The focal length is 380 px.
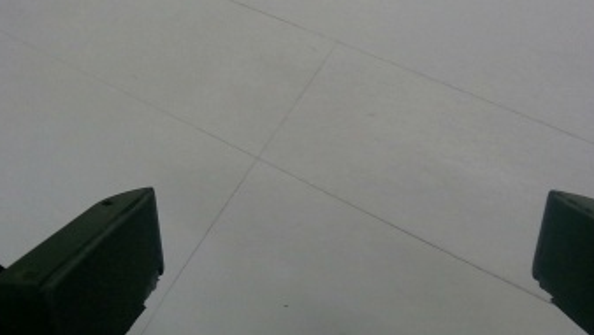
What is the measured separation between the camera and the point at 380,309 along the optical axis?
6.66 inches

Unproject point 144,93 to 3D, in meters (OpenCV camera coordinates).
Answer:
(-0.089, -0.043, 0.230)

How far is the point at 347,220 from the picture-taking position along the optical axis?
0.619 ft

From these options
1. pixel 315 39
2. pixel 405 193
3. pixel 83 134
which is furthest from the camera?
pixel 315 39

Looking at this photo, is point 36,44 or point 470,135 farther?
point 36,44

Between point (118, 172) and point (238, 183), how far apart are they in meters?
0.07

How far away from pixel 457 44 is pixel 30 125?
25.7 cm

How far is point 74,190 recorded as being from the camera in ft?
0.67

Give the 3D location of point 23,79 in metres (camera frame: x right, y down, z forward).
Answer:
(-0.166, -0.053, 0.239)

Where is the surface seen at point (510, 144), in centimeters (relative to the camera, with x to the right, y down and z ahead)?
(11.5, -1.2, 20.2)

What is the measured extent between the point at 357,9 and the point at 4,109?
0.730 feet

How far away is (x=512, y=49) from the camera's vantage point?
0.23m

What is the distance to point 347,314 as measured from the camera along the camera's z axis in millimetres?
169

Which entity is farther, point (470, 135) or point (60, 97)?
point (60, 97)

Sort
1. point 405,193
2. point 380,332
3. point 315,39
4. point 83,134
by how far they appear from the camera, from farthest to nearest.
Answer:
point 315,39, point 83,134, point 405,193, point 380,332

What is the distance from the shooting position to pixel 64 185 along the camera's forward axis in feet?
0.68

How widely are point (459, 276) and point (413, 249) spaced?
0.02 metres

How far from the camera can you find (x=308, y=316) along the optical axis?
0.557 ft

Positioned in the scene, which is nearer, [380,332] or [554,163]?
[380,332]

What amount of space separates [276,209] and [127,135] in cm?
9.6

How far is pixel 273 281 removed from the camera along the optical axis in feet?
0.58

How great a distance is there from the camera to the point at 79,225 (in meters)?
0.07

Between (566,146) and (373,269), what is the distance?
126 mm
